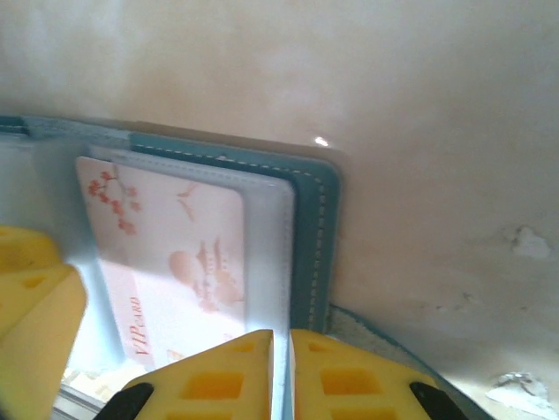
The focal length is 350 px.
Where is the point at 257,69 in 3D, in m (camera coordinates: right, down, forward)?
(-0.005, -0.030, 0.075)

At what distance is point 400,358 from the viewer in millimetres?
91

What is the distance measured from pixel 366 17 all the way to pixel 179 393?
2.98 inches

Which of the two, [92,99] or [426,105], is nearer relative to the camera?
[426,105]

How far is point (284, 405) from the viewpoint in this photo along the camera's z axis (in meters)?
0.11

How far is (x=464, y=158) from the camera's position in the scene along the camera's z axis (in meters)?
0.07

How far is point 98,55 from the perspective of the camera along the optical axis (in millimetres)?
90

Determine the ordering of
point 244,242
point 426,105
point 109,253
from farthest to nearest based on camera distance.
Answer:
point 109,253 > point 244,242 > point 426,105

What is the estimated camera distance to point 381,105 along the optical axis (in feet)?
0.23

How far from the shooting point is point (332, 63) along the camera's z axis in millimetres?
69

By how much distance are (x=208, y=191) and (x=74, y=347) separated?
97 mm

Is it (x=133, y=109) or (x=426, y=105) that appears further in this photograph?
(x=133, y=109)

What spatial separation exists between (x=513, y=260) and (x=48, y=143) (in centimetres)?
12.0

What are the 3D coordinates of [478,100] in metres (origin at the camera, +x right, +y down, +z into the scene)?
(0.035, -0.020, 0.062)

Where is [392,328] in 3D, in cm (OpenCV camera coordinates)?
(3.0, 3.1, 9.1)

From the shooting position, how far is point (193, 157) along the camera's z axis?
0.09m

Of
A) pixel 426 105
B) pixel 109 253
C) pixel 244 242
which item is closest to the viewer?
pixel 426 105

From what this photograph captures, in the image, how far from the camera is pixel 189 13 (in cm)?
7.6

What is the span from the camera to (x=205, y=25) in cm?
7.5

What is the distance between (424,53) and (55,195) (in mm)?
104
